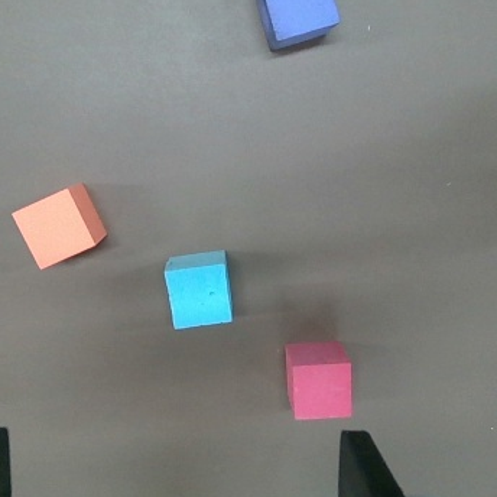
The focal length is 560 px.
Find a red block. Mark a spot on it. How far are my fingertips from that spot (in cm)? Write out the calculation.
Where the fingertips would meet: pixel (177, 443), depth ≈ 16.4 cm
Red block: pixel (318, 369), depth ≈ 55.5 cm
Ahead = object depth - fingertip depth = 55.5 - 16.4 = 39.1 cm
Right of the fingertips ≈ 11.5 cm
Down from the fingertips ≈ 7.4 cm
Straight-line distance = √(ahead² + right² + down²) = √(39.1² + 11.5² + 7.4²) = 41.4 cm
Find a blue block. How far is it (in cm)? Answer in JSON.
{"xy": [296, 2], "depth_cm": 49.2}
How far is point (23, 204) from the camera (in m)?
0.584
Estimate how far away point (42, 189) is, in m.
0.581
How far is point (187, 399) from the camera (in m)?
0.625
